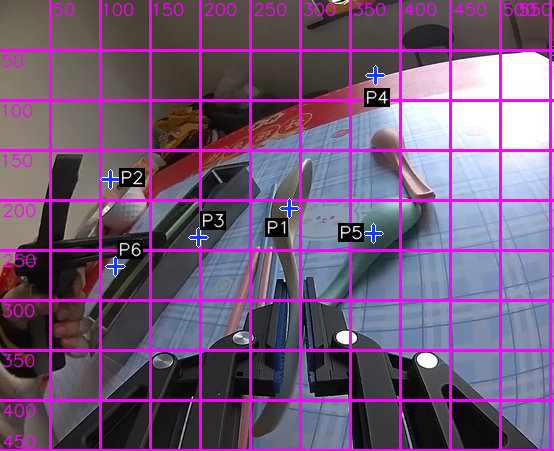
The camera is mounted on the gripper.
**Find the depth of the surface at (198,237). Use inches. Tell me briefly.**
It's roughly 10.5 inches from the lens.

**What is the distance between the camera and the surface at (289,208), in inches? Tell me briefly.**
About 5.0 inches from the camera.

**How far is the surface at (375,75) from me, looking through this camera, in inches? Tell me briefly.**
Depth: 40.2 inches.

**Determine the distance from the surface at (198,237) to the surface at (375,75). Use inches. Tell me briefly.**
Close to 47.0 inches.

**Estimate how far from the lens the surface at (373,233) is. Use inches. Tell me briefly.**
It's roughly 6.3 inches from the lens.

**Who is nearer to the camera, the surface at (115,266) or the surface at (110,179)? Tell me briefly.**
The surface at (115,266) is in front.

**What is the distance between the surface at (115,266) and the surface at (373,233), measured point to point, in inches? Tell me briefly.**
Looks like 18.9 inches.

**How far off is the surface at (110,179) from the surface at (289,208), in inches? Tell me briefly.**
About 41.2 inches, straight-line.

